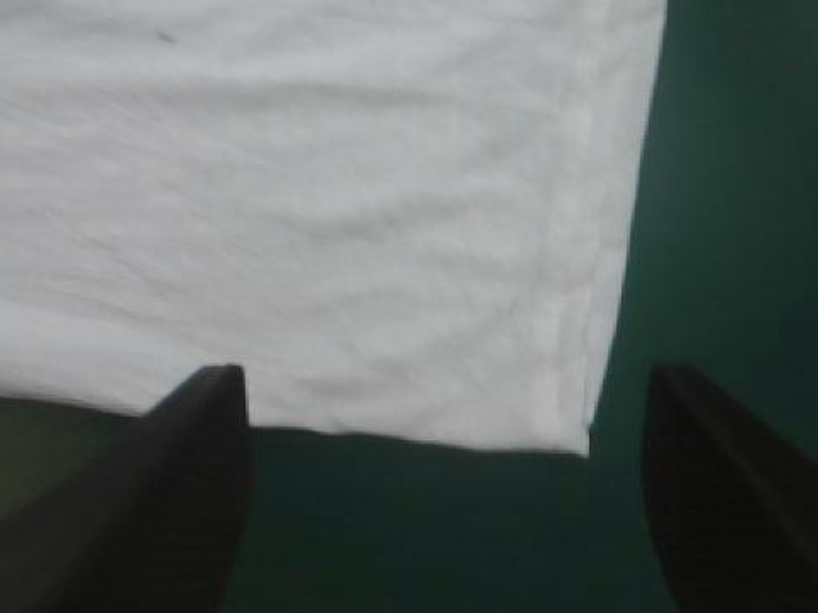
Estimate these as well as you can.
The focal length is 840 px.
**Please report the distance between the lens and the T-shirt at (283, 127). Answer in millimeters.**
287 millimeters.

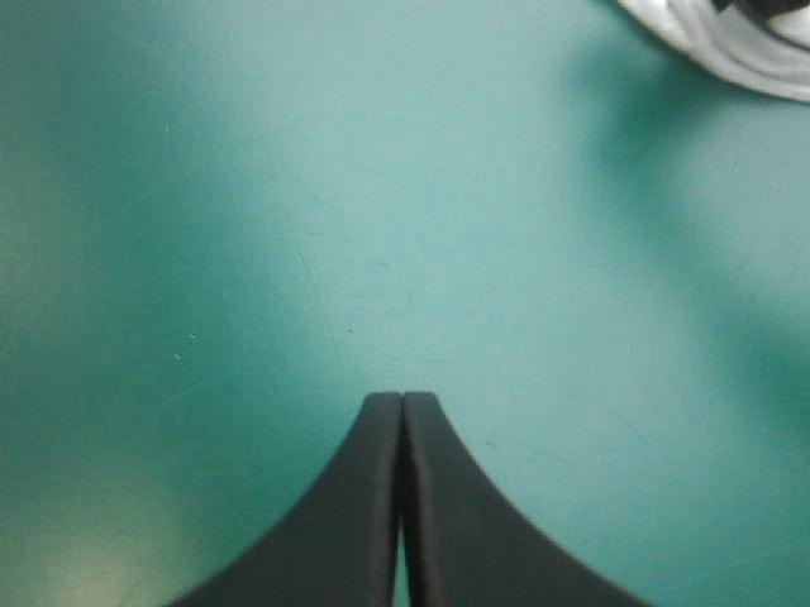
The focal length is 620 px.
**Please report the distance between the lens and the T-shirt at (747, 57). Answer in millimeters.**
409 millimeters.

